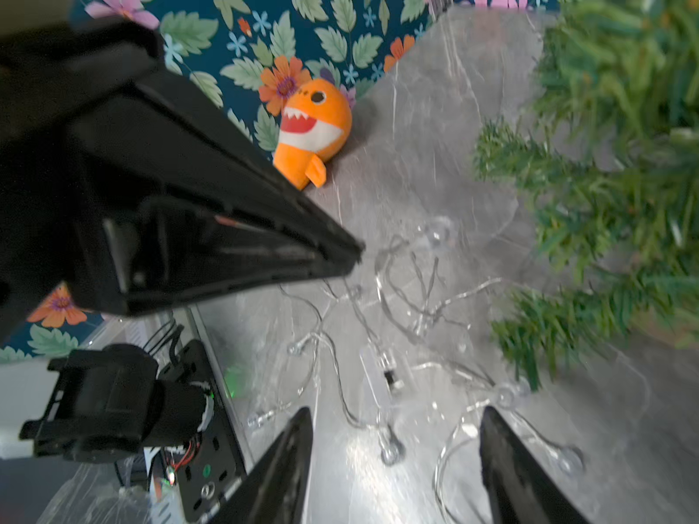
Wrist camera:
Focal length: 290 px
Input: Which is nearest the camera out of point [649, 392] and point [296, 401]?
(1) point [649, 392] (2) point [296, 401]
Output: 1
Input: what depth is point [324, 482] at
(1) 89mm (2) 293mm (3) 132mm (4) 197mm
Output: 2
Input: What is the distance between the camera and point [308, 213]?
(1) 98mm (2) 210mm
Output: 1
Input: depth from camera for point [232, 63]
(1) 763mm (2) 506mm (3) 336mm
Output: 2
